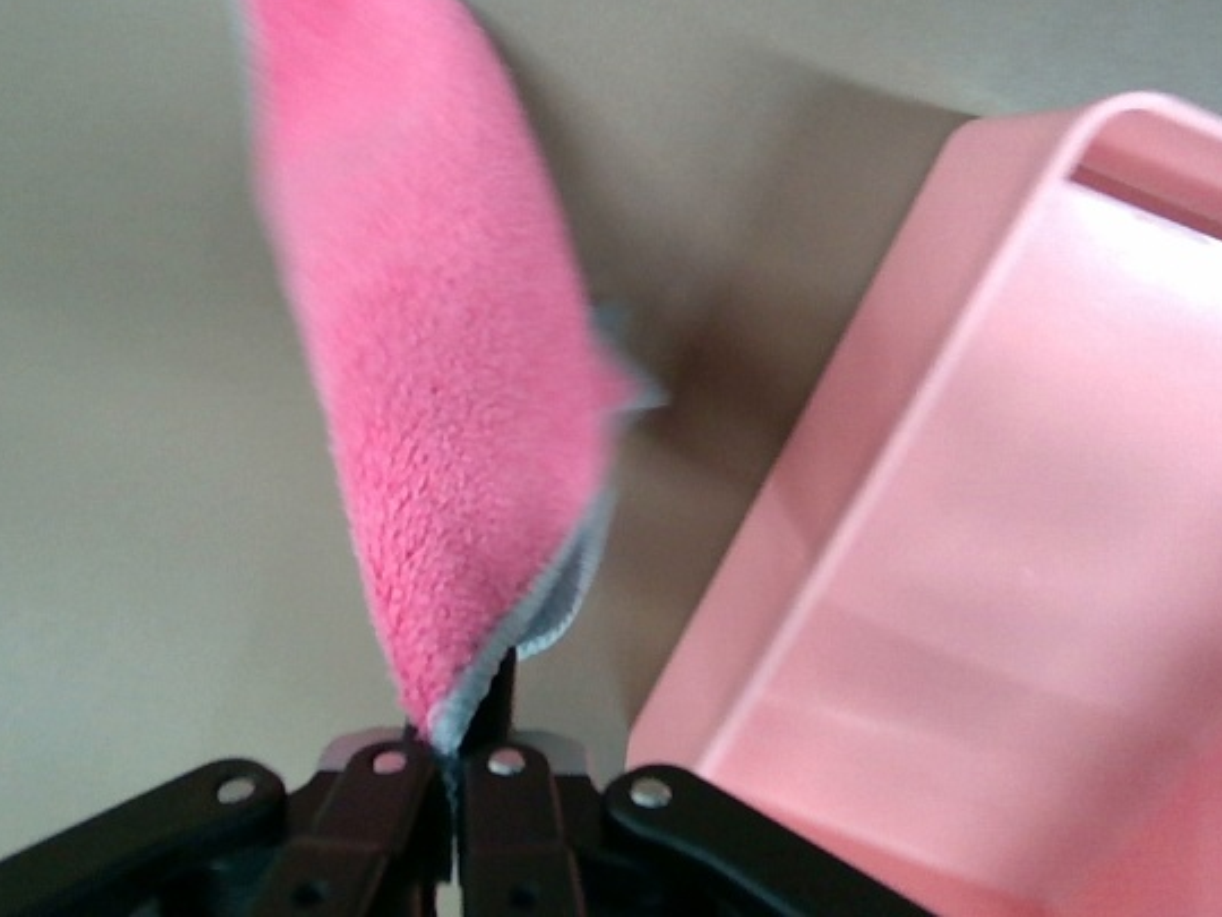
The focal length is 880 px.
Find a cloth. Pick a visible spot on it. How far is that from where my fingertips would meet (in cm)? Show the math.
Where the fingertips would meet: at (475, 696), depth ≈ 16.4 cm
Cloth: at (415, 374), depth ≈ 16.8 cm
Forward = object depth − fingertip depth = 16.8 − 16.4 = 0.4 cm
Right of the fingertips ≈ -1.2 cm
Down from the fingertips ≈ -6.0 cm
Distance = √(forward² + right² + down²) = √(0.4² + (-1.2)² + (-6.0)²) = 6.1 cm
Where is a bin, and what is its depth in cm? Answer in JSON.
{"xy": [935, 510], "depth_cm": 34.3}
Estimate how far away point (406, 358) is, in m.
0.17
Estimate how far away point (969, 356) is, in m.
0.32
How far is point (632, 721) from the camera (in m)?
0.39
